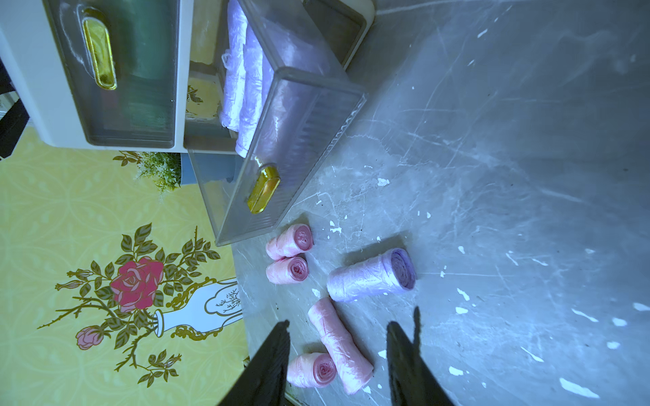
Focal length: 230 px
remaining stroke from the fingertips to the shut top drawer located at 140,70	0.15 m
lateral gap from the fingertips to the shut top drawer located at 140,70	0.16 m to the left
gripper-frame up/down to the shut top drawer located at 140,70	0.10 m up
